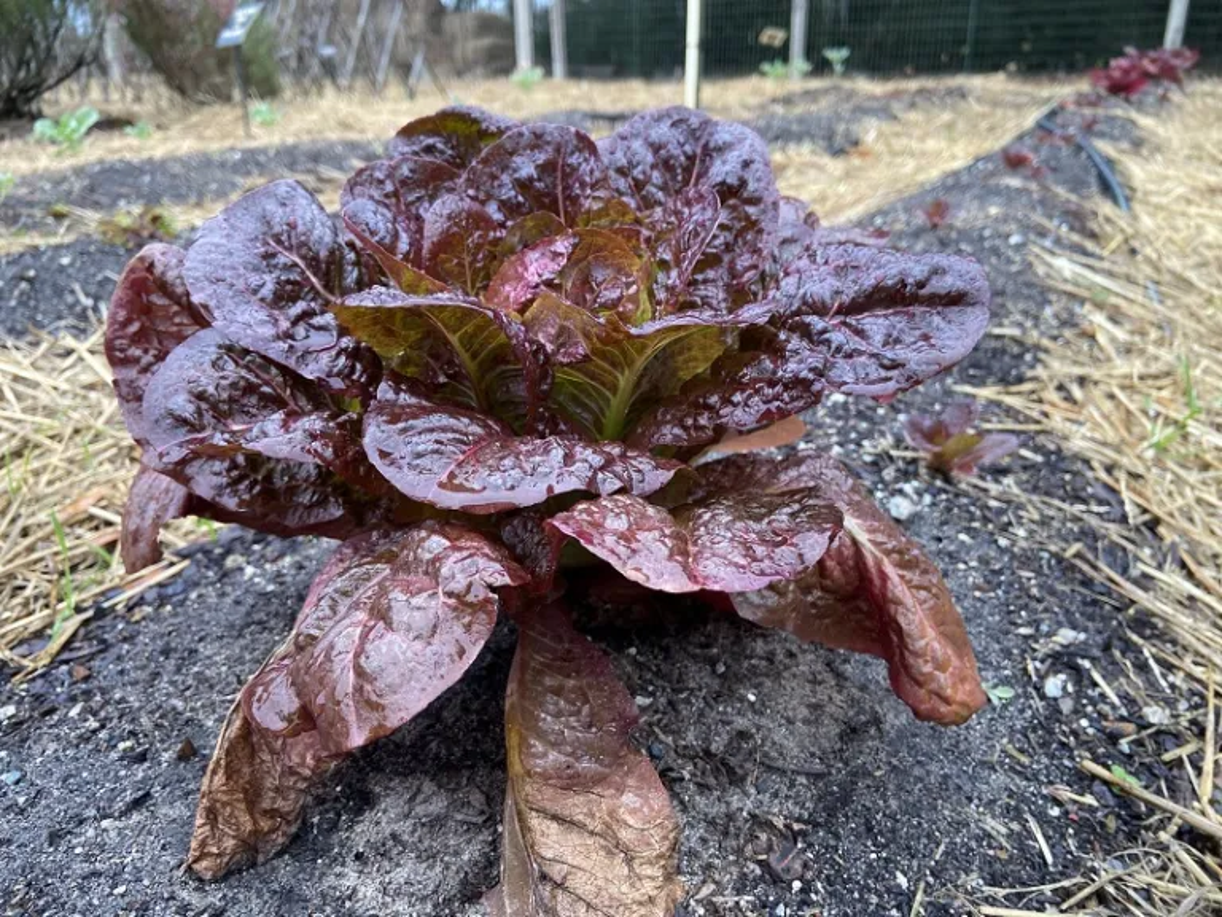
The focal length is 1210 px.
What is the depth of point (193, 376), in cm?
39.6
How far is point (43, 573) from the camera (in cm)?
54.3
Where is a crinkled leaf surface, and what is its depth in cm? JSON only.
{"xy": [347, 678], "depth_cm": 33.8}
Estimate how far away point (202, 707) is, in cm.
44.6
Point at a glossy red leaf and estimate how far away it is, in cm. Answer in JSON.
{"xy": [492, 459], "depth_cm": 36.5}
